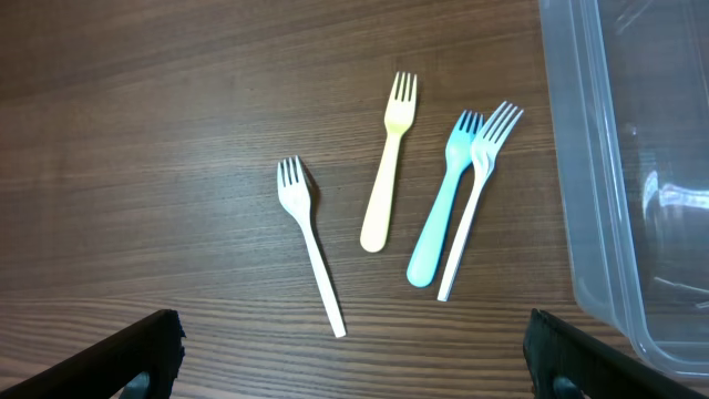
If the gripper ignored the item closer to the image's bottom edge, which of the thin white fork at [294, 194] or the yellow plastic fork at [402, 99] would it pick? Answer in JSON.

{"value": "the yellow plastic fork"}

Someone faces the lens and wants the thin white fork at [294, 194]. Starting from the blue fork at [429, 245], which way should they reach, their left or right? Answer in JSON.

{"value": "right"}

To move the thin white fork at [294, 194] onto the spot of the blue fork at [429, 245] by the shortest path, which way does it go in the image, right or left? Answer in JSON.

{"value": "right"}

